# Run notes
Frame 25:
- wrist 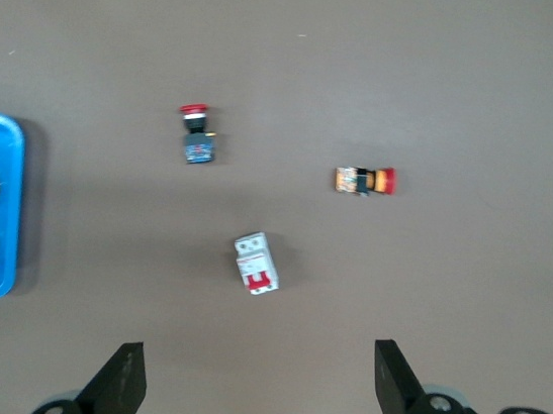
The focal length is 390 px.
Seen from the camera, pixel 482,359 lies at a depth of 58 centimeters.
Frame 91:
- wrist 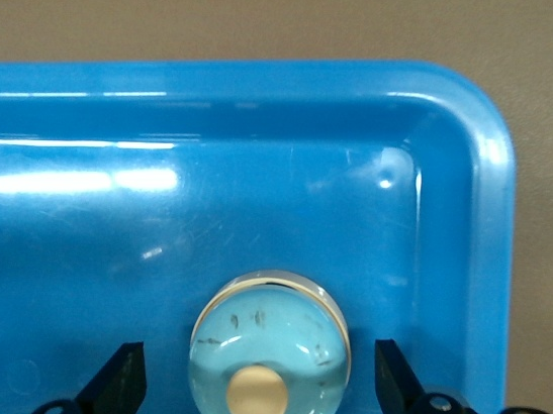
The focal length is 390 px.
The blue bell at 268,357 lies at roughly 13 centimeters from the camera.
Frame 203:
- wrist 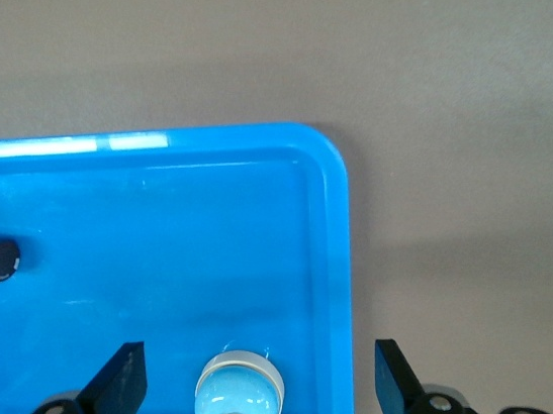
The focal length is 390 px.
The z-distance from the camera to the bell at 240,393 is 26 centimeters.
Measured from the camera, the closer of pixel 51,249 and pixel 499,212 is pixel 499,212.
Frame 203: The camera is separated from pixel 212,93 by 26 centimeters.
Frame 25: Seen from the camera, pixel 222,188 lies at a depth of 56 centimeters.
